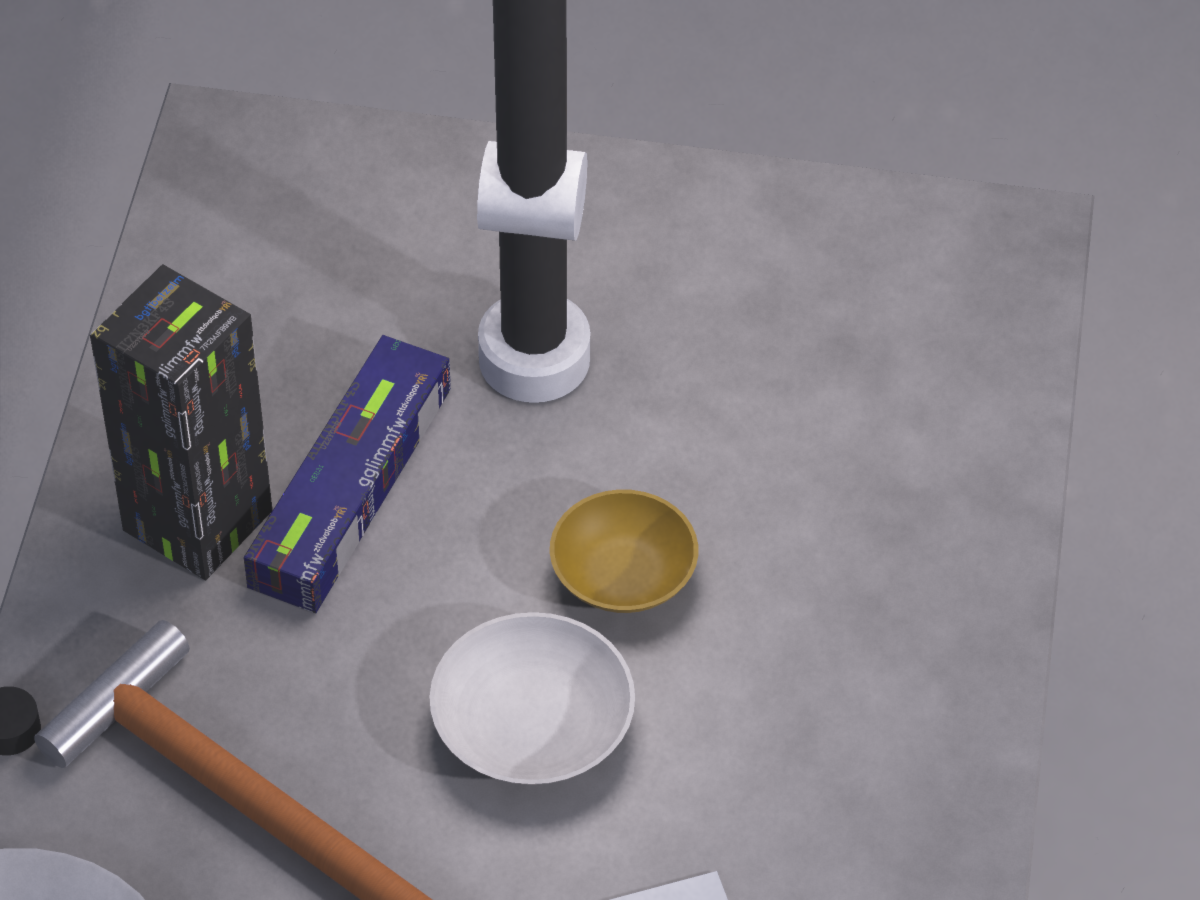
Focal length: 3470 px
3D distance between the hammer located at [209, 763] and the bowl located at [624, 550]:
1 ft.
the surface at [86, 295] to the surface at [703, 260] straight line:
4 ft.
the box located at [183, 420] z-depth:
7 ft.
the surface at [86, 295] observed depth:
11 ft.
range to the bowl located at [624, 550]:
7 ft.
